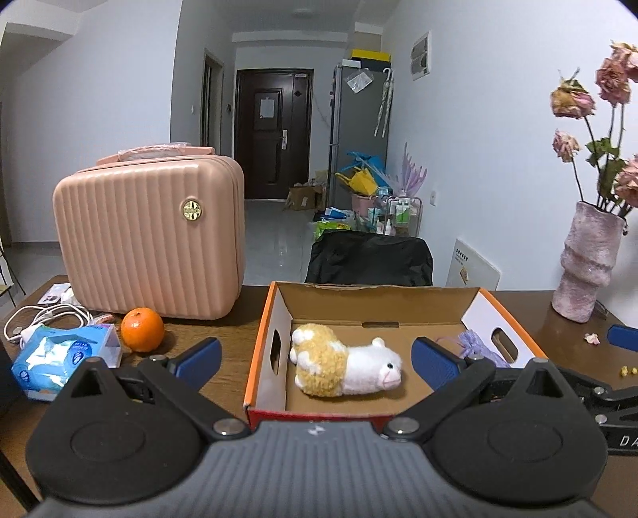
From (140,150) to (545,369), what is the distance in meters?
0.511

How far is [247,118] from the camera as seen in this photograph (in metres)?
4.083

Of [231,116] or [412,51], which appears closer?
[412,51]

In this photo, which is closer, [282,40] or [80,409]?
[80,409]

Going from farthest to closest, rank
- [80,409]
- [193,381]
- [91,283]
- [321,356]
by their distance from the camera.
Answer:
[91,283]
[321,356]
[193,381]
[80,409]

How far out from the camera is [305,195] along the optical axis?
4.086 meters

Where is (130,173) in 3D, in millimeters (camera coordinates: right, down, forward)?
(-239, -119, 314)

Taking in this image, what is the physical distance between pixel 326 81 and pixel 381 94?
1.833 meters

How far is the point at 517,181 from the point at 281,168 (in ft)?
13.011

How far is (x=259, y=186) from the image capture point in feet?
14.963

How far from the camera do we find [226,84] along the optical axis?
136.47 inches

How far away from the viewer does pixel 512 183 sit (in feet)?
3.148

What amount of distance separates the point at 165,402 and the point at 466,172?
5.169 feet

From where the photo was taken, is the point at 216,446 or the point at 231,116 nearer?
the point at 216,446

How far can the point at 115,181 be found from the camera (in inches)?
12.34

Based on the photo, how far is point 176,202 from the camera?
33.5 centimetres

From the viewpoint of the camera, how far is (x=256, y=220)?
3.646 metres

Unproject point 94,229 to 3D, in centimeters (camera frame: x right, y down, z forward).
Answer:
(-31.7, -5.3, 33.5)

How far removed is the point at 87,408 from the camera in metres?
0.052

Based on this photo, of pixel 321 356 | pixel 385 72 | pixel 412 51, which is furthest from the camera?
pixel 385 72

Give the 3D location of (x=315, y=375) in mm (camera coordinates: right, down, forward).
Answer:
(-2, 109, 286)

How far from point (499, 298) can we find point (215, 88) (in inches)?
157.43

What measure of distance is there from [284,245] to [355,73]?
1858 millimetres
